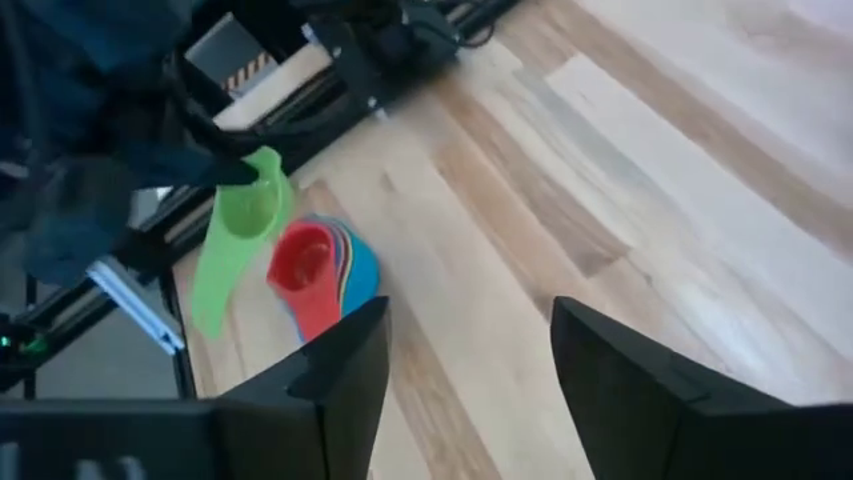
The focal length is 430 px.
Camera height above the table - 33.2 centimeters.
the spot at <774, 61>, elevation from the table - 0.0 centimeters.
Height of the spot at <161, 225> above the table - 1.8 centimeters.
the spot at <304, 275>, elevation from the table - 3.9 centimeters.
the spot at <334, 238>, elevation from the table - 5.9 centimeters.
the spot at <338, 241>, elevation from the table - 5.7 centimeters.
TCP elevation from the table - 22.7 centimeters.
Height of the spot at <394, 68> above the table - 2.5 centimeters.
